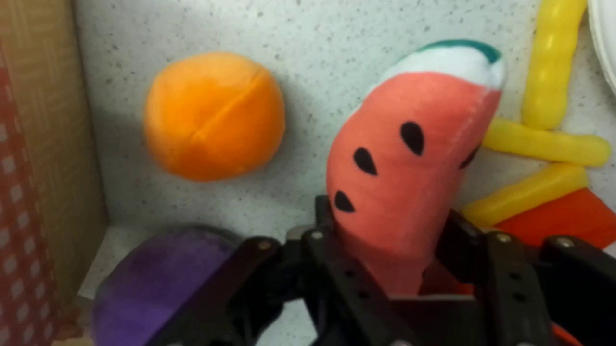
What gripper opening do I need for the orange-yellow rounded plush toy, in mm? Tell me briefly.
Somewhere near 54 mm.
What's the distance from my viewpoint to the orange-yellow rounded plush toy, in mm? Tell me briefly.
Roughly 128 mm from the viewpoint.
